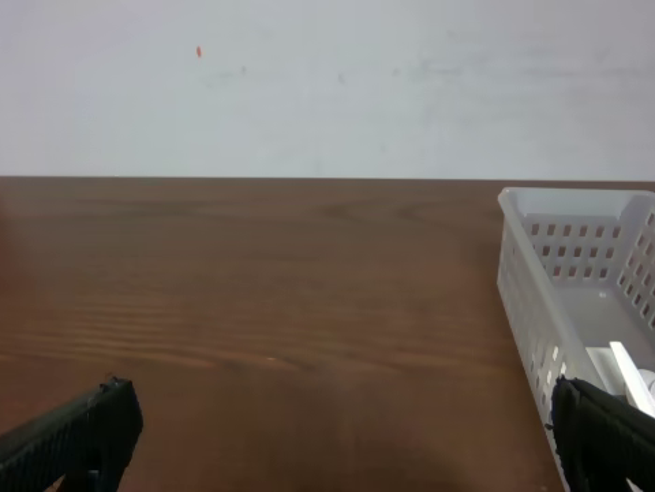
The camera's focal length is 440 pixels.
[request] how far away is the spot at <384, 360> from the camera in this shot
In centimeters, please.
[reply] 32.7 centimeters, roughly.
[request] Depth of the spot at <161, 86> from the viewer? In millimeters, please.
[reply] Estimated at 571 millimeters.
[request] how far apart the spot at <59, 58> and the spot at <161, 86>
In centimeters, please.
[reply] My estimate is 12.9 centimeters.
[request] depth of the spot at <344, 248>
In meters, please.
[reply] The camera is 0.464 meters from the spot at <344, 248>.
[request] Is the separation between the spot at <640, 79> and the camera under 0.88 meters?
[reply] yes
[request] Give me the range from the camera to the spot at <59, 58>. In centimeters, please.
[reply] Estimated at 56.1 centimeters.
